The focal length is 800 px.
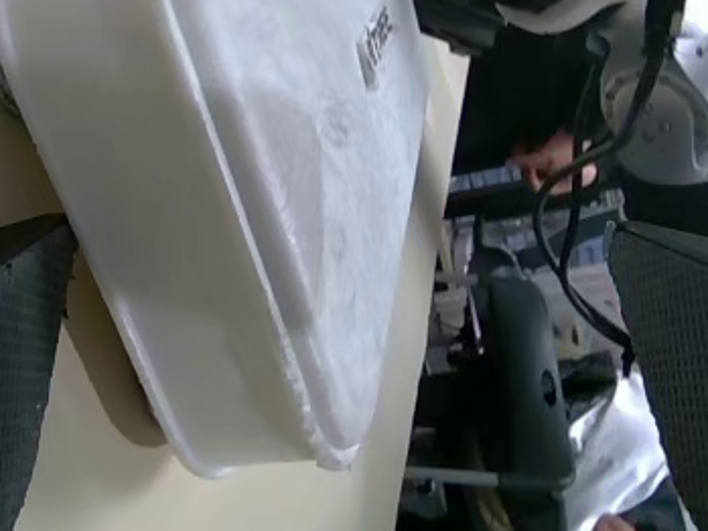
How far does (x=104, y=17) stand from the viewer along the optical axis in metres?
0.081

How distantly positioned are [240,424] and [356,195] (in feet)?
0.140

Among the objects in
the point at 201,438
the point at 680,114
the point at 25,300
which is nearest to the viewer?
the point at 25,300

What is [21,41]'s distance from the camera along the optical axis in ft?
0.277

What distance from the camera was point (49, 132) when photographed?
0.090 m

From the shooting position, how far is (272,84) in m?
0.098

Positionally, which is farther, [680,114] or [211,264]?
[680,114]

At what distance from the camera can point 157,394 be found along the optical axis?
107 millimetres

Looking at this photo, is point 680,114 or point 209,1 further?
point 680,114

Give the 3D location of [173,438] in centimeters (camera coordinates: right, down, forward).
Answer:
(-2.5, 2.4, 11.2)

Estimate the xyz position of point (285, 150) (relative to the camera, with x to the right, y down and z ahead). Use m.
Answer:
(-0.009, -0.014, 0.098)

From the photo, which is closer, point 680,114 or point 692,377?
point 692,377

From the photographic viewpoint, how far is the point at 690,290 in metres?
0.086

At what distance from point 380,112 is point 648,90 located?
0.551ft

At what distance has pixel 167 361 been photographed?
0.344 feet

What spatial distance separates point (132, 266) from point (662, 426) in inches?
2.53

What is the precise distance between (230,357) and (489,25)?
0.710 ft

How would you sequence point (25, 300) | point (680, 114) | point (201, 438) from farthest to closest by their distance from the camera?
point (680, 114), point (201, 438), point (25, 300)

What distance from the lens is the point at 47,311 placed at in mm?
84

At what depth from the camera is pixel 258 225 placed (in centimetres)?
9.3

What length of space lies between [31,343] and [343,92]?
73mm

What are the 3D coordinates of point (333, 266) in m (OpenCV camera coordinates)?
(-0.003, 0.000, 0.111)
